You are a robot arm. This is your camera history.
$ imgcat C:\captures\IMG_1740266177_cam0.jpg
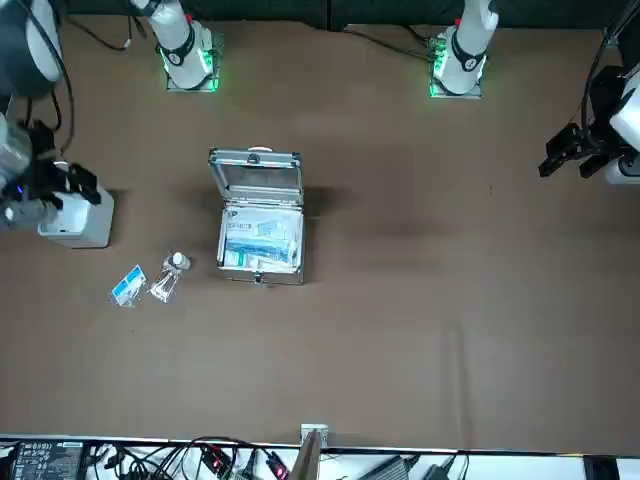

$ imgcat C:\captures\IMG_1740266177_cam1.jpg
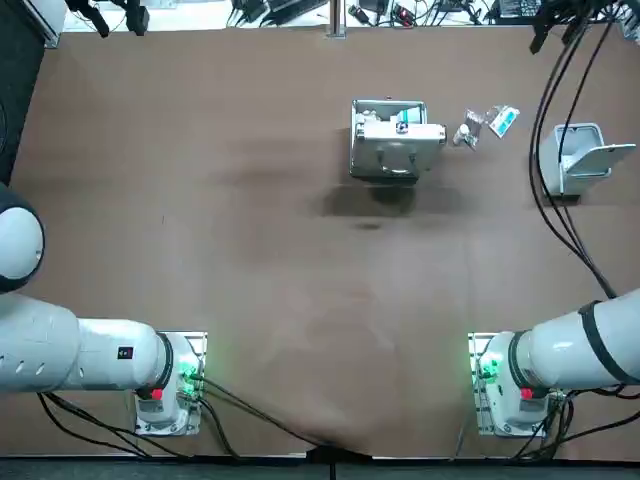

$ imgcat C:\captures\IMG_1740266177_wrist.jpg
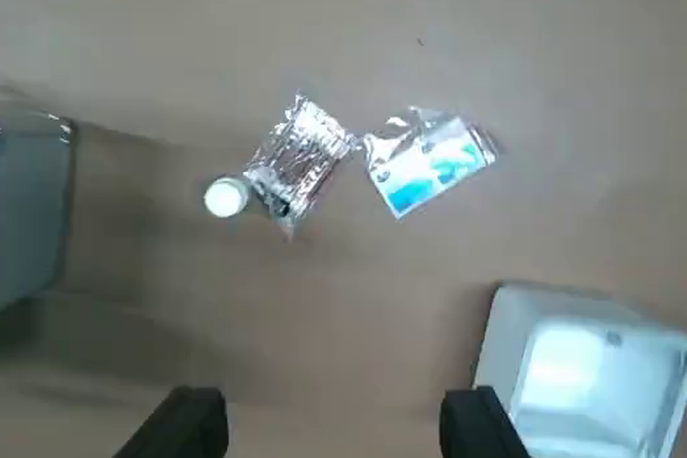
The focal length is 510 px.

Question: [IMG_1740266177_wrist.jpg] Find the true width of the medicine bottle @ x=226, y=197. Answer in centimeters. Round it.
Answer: 4 centimetres

